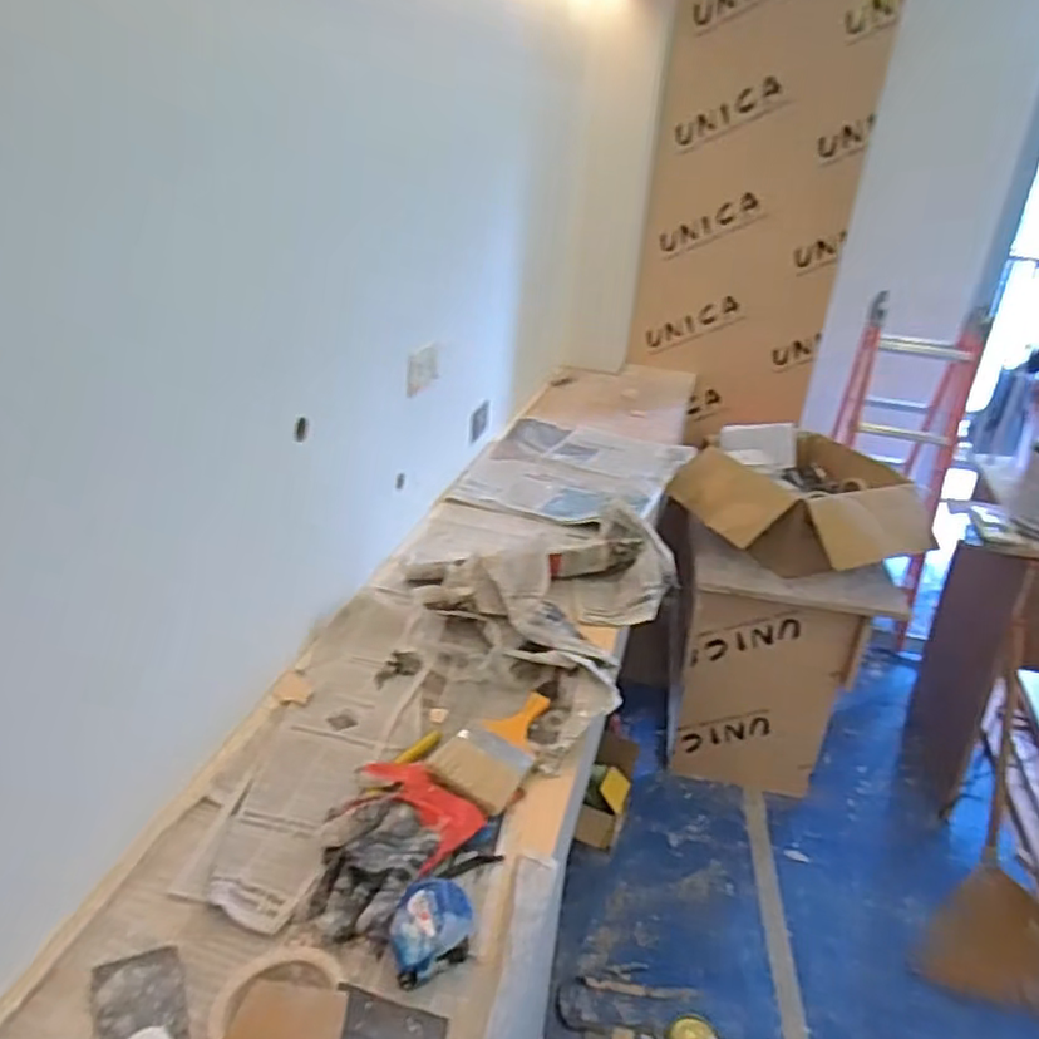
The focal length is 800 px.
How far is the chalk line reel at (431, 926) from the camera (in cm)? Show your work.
Edge pixels: (424, 879), (424, 983)
Actual size parallel to the image plane ≈ 9.6 cm
Apparent size = 983 − 879 = 104 px
Depth = focal length × actual size / apparent size = 800 × 9.6 / 104 = 73.8 cm
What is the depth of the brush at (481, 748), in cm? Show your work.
Edge pixels: (536, 693), (467, 798)
Actual size parallel to the image plane ≈ 15.1 cm
Apparent size = √((536 − 467)² + (798 − 693)²) = 126 px
Depth = focal length × actual size / apparent size = 800 × 15.1 / 126 = 95.9 cm
